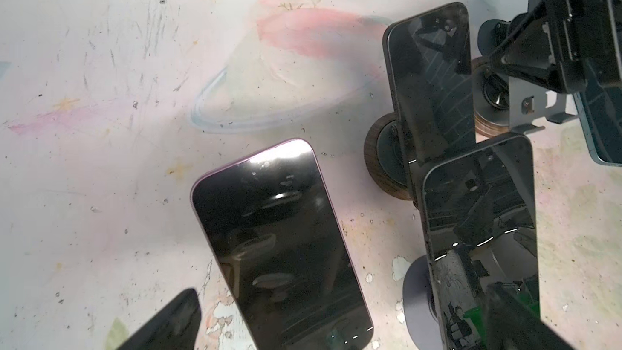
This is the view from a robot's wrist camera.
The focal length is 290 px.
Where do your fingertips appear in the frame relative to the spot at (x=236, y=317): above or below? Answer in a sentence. In the frame, the fingertips are above the spot at (x=236, y=317).
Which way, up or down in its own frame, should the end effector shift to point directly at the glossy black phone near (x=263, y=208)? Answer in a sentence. In the tool frame, the vertical direction toward the glossy black phone near (x=263, y=208) is down.
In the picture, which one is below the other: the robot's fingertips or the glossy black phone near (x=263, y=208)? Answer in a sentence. In the picture, the robot's fingertips are below the glossy black phone near (x=263, y=208).
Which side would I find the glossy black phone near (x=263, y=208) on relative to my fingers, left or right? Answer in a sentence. From the hand's current position, the glossy black phone near (x=263, y=208) is to the left.
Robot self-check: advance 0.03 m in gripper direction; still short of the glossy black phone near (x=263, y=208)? Yes
